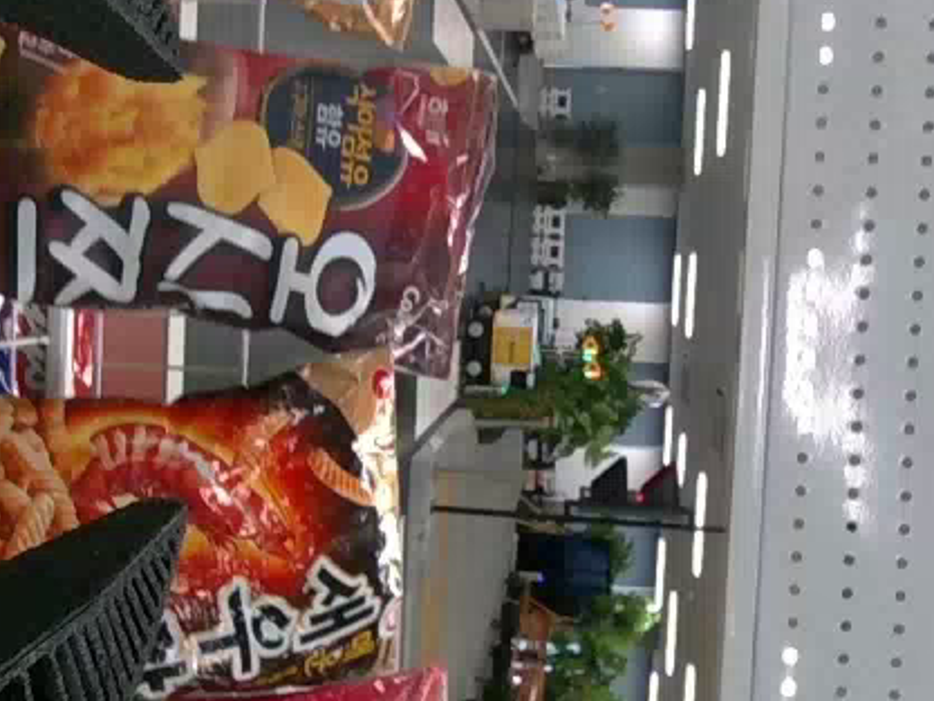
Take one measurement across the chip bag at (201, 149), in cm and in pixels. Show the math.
Actual size ≈ 11.5 cm
Edges: (186, 311), (212, 47)
Size in pixels = √((212 − 186)² + (311 − 47)²) = 265 px
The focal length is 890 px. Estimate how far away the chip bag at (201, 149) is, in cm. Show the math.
Depth = focal length × actual size / size in pixels = 890 × 11.5 / 265 = 38.6 cm
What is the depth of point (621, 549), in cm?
775.8
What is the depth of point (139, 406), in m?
0.374
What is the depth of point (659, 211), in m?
7.753
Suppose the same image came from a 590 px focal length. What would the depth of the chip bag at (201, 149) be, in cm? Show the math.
Depth = focal length × actual size / size in pixels = 590 × 11.5 / 265 = 25.6 cm
